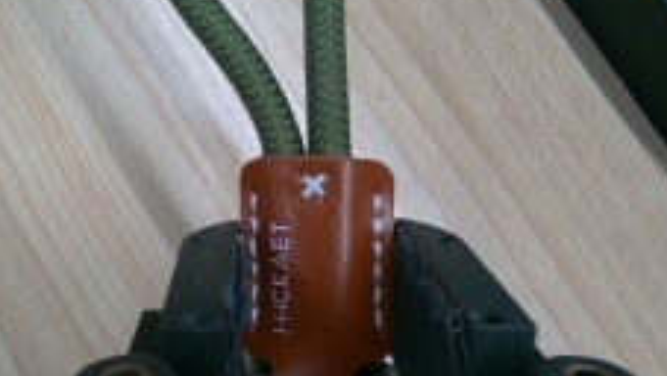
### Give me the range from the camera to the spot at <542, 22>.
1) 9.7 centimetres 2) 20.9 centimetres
2

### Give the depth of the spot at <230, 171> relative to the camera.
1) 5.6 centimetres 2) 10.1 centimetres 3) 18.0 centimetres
3

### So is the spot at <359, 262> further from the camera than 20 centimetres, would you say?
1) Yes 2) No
2

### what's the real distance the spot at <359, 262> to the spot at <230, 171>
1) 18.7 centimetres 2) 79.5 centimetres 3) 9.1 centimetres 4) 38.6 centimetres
3

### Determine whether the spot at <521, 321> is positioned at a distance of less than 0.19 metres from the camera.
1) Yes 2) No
1

